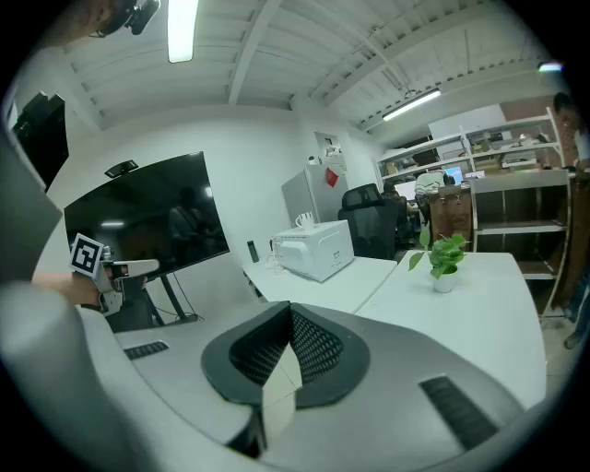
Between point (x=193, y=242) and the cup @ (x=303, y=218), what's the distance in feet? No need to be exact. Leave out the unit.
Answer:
2
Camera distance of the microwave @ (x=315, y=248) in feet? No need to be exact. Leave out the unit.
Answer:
2
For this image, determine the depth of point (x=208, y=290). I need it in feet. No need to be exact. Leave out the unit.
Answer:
4
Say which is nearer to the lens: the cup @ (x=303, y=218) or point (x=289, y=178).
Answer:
cup @ (x=303, y=218)
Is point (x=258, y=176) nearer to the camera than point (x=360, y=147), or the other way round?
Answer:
point (x=258, y=176)
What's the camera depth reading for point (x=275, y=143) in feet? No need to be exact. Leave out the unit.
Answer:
5
